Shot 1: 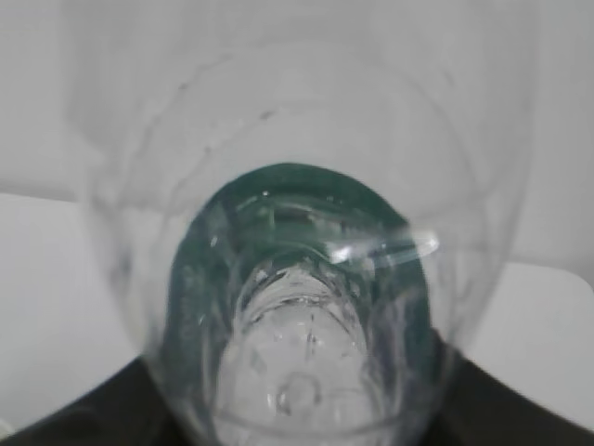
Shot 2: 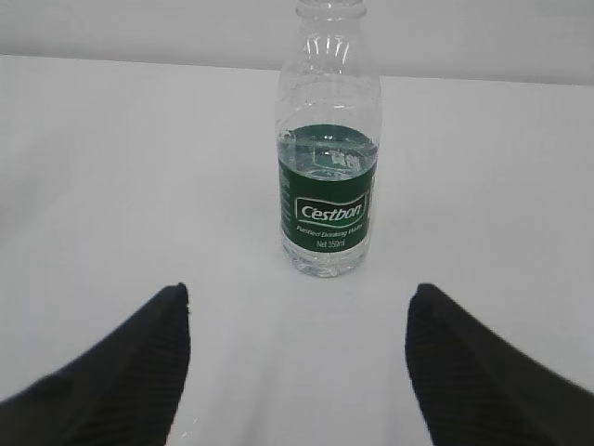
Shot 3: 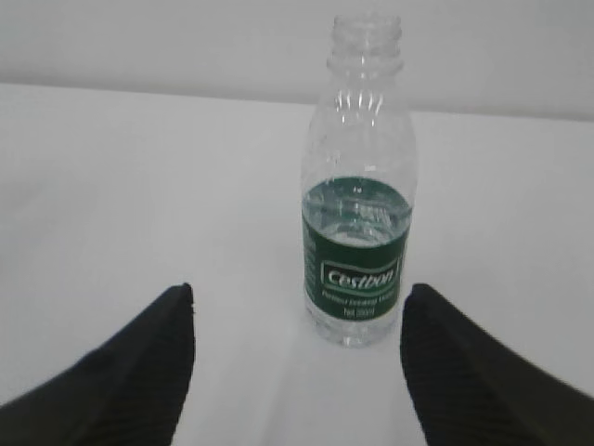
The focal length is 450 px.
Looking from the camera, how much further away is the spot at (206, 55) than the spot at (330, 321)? roughly 0.298 m
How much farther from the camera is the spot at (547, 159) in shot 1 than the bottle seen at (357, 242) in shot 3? 0.260 m
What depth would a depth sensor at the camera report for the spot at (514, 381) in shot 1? roughly 0.386 m
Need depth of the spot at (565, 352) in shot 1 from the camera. roughly 0.420 m
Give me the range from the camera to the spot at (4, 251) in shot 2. roughly 0.321 m
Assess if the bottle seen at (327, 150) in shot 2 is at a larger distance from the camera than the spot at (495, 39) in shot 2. no
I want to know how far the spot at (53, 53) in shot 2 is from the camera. roughly 0.626 m
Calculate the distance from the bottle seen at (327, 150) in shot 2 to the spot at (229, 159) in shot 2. roughly 0.188 m
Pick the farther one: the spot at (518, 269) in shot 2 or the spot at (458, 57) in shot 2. the spot at (458, 57) in shot 2
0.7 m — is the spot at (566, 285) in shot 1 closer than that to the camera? yes
